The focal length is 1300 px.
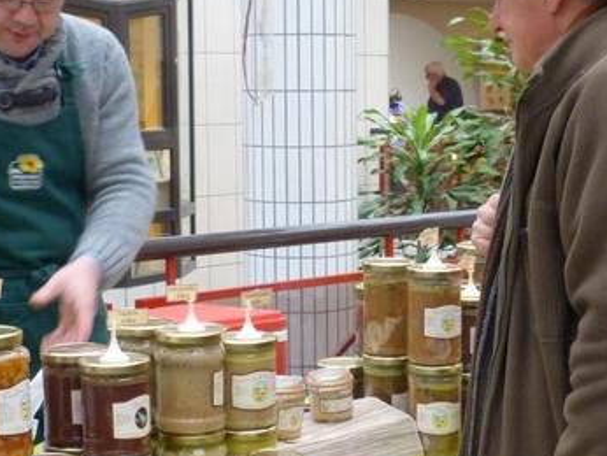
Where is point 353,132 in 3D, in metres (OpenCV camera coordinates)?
(0.24, -0.45, 6.22)

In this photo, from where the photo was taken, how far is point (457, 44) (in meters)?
6.94

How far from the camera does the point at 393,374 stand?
2.77m

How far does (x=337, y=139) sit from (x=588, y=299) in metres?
4.24

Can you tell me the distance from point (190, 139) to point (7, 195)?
554cm

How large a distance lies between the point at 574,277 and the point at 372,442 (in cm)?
88

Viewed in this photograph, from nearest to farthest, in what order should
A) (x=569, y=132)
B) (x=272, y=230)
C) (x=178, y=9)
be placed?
(x=569, y=132) → (x=272, y=230) → (x=178, y=9)

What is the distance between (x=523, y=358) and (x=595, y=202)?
297 mm

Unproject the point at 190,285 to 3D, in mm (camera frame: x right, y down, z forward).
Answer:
(-216, 110, 2524)

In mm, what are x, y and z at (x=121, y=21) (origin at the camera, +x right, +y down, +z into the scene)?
(-1010, -1151, 7449)

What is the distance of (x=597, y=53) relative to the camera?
182 centimetres

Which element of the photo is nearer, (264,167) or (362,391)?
(362,391)

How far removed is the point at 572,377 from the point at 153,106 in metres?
6.39

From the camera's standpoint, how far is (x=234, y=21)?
8.38 m

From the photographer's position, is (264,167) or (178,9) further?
(178,9)

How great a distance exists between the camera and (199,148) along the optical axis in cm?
839

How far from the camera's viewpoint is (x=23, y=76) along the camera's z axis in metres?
2.54

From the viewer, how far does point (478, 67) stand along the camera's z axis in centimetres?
700

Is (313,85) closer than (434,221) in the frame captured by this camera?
No

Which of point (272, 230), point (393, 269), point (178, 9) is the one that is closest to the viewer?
point (393, 269)

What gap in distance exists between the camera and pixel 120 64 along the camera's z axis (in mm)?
2703

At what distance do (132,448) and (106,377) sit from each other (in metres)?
0.12

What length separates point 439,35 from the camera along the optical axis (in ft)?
52.3
